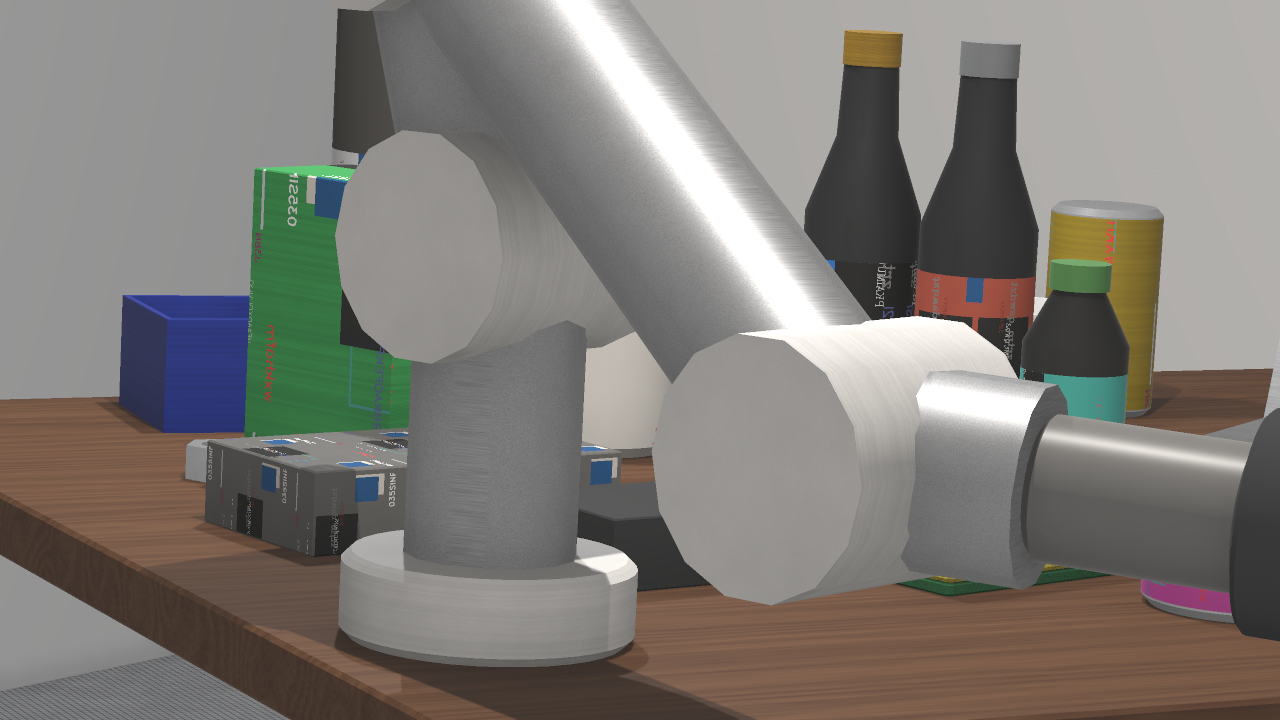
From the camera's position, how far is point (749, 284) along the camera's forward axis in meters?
1.392

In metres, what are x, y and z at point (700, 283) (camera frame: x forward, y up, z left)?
(1.401, 0.027, -0.021)

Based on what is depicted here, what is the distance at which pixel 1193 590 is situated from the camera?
5.678 ft

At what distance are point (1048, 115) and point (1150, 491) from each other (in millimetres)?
3573

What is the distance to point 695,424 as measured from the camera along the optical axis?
53.47 inches

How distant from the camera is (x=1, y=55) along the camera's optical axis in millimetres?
4795

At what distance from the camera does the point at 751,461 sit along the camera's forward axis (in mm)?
1343

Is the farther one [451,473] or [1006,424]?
[451,473]

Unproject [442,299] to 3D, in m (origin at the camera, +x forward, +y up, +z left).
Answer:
(1.553, 0.024, 0.077)

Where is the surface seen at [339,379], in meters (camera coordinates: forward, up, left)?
(1.928, -0.009, 0.146)

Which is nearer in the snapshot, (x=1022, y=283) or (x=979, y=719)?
(x=979, y=719)

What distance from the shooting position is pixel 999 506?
1.324m

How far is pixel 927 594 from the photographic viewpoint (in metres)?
1.758

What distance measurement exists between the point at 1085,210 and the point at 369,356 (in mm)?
565

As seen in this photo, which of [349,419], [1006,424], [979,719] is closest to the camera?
[1006,424]

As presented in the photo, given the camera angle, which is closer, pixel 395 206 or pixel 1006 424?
pixel 1006 424

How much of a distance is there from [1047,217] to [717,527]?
355.4cm

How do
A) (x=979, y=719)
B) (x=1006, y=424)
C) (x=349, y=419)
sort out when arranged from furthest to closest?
(x=349, y=419), (x=979, y=719), (x=1006, y=424)

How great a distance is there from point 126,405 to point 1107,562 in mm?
946

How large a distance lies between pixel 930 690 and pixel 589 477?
1.098ft

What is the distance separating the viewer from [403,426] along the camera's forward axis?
6.277 ft

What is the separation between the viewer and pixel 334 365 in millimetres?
1930

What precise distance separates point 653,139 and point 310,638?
0.922 feet
